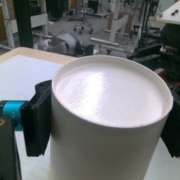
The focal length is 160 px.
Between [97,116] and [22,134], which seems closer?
[97,116]

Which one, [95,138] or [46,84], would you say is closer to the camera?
[95,138]

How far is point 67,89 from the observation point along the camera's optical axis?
83mm

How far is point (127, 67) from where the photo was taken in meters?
0.10

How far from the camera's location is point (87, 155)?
0.07 meters

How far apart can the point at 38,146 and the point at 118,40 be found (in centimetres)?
298.7

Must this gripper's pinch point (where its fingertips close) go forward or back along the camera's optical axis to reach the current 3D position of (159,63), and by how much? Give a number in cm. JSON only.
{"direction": "forward", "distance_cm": 13.4}

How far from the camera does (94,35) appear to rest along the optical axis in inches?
120.88

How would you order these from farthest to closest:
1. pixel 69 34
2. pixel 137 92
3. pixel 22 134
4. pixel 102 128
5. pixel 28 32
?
1. pixel 69 34
2. pixel 28 32
3. pixel 22 134
4. pixel 137 92
5. pixel 102 128

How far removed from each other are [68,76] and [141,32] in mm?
1759

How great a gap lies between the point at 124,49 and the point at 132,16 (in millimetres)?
1060

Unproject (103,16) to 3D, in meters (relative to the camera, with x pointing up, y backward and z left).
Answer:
(2.117, -4.704, -0.378)

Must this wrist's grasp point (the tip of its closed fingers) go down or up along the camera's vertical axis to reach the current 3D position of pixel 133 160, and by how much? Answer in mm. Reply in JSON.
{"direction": "down", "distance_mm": 25}

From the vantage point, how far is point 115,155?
7.2 cm

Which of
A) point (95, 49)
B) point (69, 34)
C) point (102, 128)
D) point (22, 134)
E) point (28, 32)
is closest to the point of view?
point (102, 128)

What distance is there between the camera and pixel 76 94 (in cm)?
8.2

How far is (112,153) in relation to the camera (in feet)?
0.23

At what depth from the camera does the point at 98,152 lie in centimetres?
7.1

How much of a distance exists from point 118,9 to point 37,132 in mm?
2716

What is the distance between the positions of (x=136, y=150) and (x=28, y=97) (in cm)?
34.1

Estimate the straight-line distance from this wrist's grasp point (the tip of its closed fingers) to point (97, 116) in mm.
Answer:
41

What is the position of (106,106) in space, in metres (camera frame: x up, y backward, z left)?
(-0.008, -0.077, -0.008)

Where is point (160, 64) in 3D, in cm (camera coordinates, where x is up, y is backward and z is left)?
(3.8, -24.6, -10.5)

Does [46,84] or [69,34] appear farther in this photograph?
[69,34]

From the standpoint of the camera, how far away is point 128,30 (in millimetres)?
3306

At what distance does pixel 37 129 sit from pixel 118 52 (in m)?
2.45

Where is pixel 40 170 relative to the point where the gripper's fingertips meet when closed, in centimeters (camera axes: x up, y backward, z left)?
(-11.0, -12.2, 8.0)
